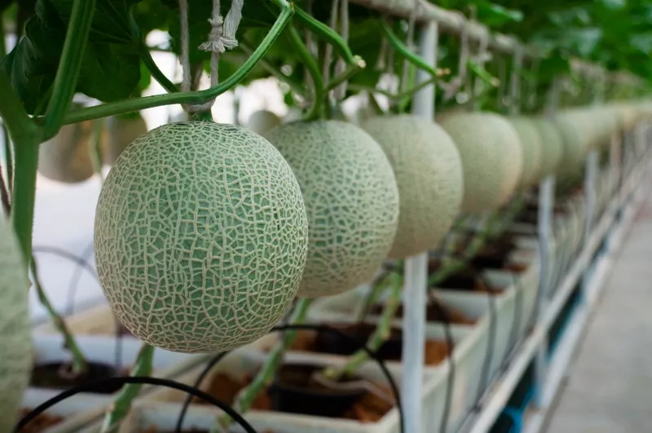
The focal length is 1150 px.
(1) Give me the range from the camera to pixel (222,21). In mm, please. Return JSON.
Solution: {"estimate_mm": 709}
(2) Give me the range from the camera to the plant stem at (185,94). In mm, please. Return JSON.
Solution: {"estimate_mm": 702}
(3) Give me the range from the camera to pixel (265,258). In mm, please. Return JSON.
Solution: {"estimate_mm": 701}
